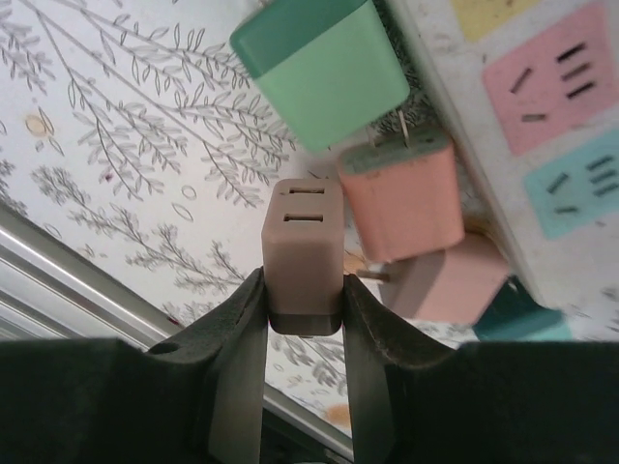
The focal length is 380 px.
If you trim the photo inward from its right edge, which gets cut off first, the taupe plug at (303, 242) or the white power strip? the white power strip
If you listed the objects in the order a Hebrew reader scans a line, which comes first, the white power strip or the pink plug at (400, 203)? the white power strip
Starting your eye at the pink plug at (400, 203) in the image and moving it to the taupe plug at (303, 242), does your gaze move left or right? left
